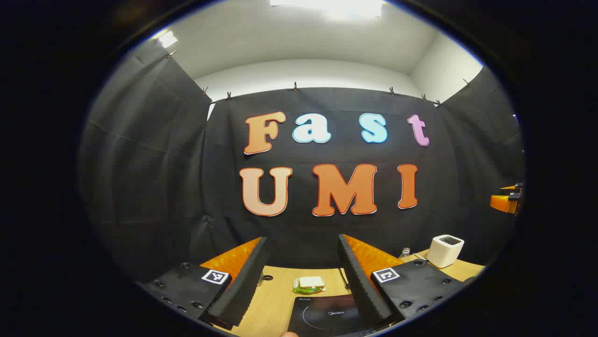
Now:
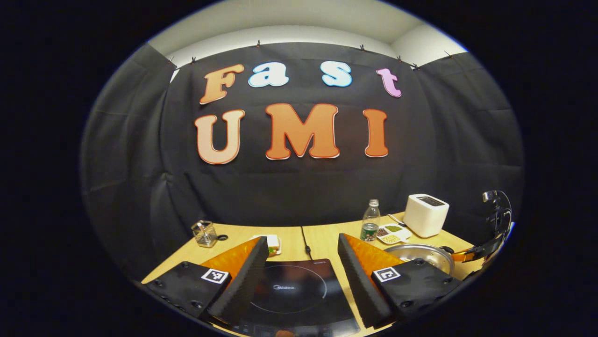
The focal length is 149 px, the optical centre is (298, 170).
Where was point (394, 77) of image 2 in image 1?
[422, 124]
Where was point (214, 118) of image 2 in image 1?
[260, 171]
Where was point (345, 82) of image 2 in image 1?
[382, 137]
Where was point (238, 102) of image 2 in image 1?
[283, 157]
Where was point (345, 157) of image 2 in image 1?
[381, 211]
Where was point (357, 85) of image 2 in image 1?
[392, 139]
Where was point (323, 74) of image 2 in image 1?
[362, 129]
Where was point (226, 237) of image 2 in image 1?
[271, 277]
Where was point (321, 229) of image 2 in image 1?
hidden
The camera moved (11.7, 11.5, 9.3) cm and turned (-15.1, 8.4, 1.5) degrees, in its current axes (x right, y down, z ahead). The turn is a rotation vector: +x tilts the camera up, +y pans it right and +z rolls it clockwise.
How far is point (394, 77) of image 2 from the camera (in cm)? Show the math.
In image 1: (422, 124)
Lens distortion: too large to triangulate
Depth by eye ≈ 64.7 cm
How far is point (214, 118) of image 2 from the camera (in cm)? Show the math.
In image 1: (260, 171)
Lens distortion: too large to triangulate
Depth by eye ≈ 67.9 cm
